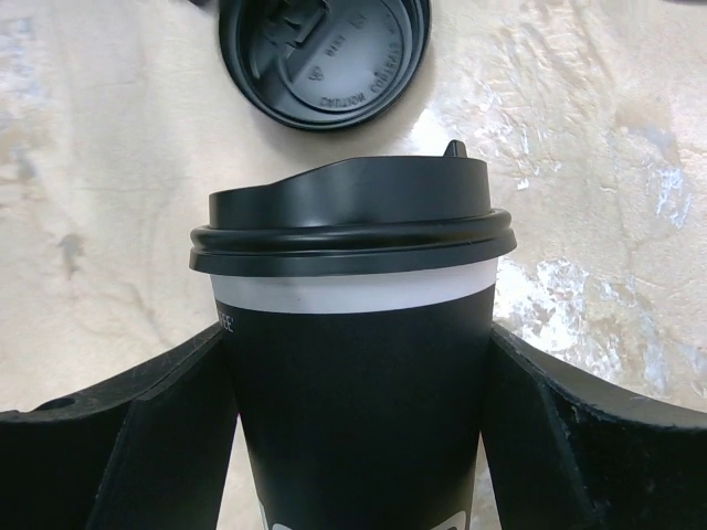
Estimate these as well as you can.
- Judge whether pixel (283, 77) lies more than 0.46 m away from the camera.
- No
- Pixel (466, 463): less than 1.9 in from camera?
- No
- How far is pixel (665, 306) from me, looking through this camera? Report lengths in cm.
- 17.3 cm from the camera.
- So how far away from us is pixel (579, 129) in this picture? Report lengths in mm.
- About 185 mm from the camera.
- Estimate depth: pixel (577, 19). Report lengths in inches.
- Close to 7.5 in.
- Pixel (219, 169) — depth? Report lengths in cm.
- 21.7 cm.
